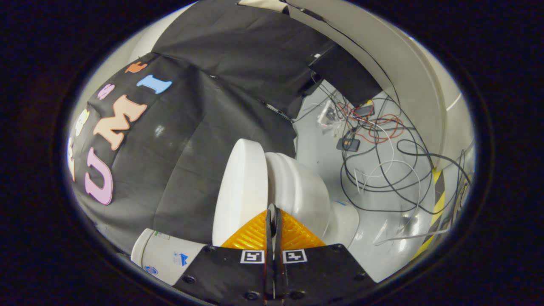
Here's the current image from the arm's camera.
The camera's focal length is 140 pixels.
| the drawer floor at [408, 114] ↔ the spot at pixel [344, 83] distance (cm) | drawer floor not found |
